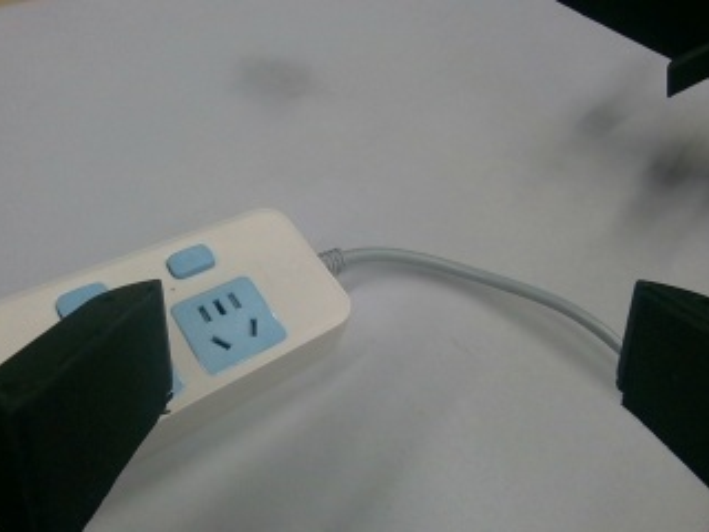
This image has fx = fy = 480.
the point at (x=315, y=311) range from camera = 7.8 in
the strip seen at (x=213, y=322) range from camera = 7.2 in
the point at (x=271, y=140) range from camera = 11.7 in
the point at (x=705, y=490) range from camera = 8.7 in
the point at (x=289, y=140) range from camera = 11.9 in
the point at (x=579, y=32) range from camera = 20.1 in
